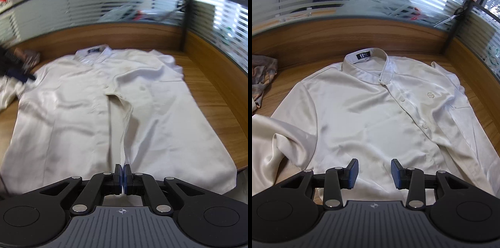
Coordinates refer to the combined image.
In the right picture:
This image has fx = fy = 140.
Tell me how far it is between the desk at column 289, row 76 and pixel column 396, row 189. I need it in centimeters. 39.5 cm
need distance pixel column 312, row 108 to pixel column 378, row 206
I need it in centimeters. 27.1 cm
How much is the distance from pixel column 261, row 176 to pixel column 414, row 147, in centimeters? 32.0 cm
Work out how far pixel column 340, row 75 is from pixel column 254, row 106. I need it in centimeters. 23.9 cm
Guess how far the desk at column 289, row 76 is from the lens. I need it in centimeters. 33.6 cm
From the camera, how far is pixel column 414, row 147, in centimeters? 29.3 cm
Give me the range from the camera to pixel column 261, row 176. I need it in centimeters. 19.0 cm
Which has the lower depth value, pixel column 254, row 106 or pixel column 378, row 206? pixel column 378, row 206
